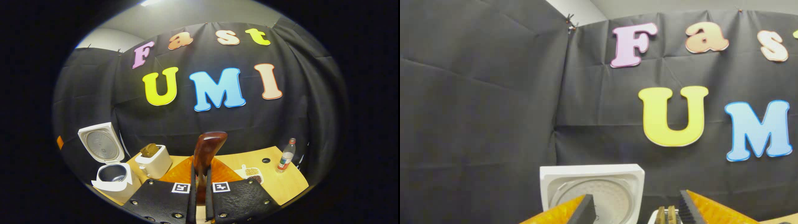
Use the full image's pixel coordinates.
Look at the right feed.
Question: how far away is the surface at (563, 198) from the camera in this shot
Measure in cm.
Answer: Maybe 39.7 cm.

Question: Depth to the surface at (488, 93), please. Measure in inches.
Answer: Roughly 30.7 in.

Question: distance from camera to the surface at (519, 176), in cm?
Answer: It's 88.8 cm away.

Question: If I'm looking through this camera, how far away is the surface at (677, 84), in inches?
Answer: About 34.8 in.

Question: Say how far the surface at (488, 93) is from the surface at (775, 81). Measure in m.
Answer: About 1.375 m.

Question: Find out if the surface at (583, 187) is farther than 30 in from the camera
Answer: no

